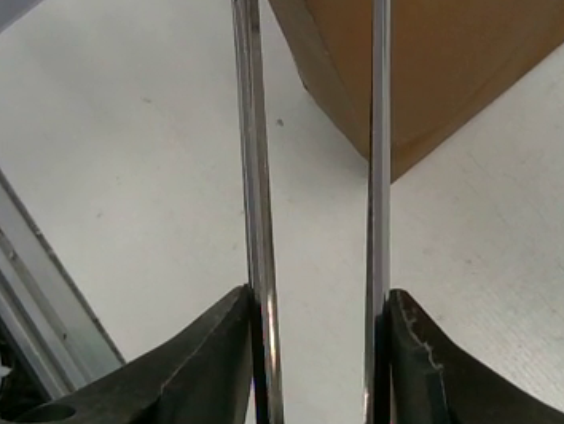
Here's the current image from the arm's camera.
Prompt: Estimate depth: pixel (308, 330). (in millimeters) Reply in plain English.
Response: The estimated depth of pixel (308, 330) from the camera is 457 mm.

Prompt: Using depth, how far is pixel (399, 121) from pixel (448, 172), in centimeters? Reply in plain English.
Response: The distance of pixel (399, 121) from pixel (448, 172) is about 9.2 cm.

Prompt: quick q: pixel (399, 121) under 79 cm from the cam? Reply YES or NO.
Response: YES.

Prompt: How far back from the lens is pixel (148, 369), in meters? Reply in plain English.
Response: The distance from the camera to pixel (148, 369) is 0.097 m.

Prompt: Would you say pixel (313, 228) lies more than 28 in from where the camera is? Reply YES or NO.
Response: NO.

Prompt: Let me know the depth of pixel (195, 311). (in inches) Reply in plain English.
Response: Seen from the camera, pixel (195, 311) lies at a depth of 19.0 in.

